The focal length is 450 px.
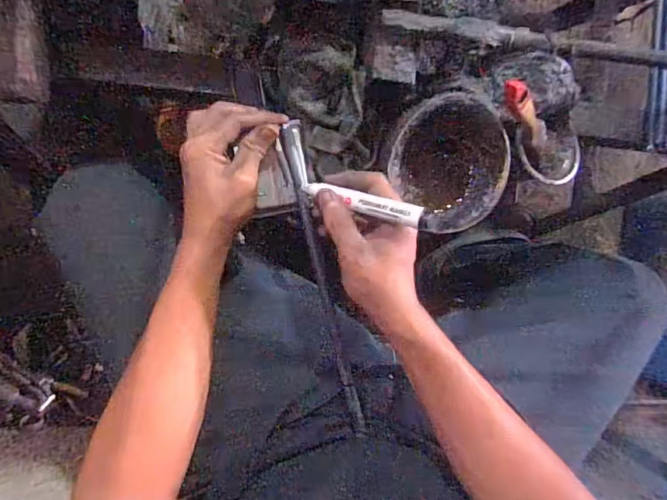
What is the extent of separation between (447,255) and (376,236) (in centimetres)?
59.4

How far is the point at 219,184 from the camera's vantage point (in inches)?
14.79

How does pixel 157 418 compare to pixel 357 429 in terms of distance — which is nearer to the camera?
pixel 157 418

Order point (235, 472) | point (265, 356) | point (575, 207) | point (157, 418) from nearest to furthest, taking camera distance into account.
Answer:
point (157, 418)
point (235, 472)
point (265, 356)
point (575, 207)

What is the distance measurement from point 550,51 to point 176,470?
48.5 cm

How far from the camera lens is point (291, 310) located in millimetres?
468

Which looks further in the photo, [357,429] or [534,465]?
[357,429]

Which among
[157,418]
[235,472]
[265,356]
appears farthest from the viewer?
[265,356]

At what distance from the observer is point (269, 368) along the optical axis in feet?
1.45

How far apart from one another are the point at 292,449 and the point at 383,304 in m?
0.17

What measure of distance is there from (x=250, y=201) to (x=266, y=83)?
13.5 centimetres

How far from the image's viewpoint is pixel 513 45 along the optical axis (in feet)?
1.31

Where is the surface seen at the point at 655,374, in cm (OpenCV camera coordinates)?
(75.9, 29.3, 105.1)

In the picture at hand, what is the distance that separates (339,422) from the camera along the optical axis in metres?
0.44

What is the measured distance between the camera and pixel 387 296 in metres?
0.36

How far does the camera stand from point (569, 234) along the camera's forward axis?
902 millimetres

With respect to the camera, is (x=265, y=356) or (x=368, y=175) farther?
(x=265, y=356)

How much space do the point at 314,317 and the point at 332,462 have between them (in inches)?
5.49

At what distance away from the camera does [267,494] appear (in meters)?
0.40

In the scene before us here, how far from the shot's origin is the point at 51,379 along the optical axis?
0.95m

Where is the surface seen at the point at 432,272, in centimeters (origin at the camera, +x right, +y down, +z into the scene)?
(21.0, 4.8, 94.9)

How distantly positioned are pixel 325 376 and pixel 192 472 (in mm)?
145

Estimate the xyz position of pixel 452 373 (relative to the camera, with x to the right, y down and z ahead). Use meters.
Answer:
(0.099, 0.103, 0.371)
